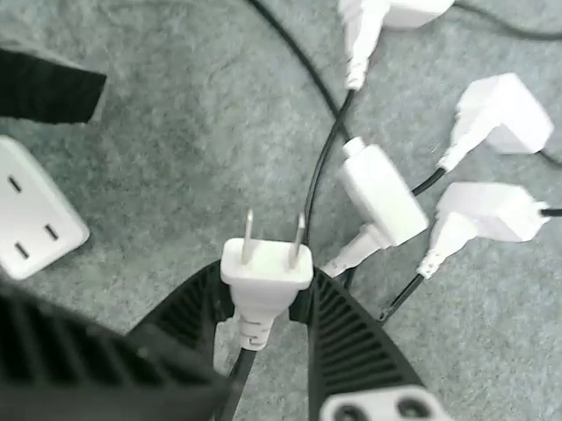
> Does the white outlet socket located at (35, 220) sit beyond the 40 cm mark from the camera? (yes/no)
no
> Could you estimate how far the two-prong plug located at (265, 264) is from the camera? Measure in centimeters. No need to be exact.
about 11 cm
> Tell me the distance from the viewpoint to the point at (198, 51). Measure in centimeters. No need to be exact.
about 19 cm
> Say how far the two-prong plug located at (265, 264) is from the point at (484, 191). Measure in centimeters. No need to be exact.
about 15 cm
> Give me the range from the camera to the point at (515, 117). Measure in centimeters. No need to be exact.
about 22 cm
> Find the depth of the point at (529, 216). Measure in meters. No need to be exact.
about 0.20 m
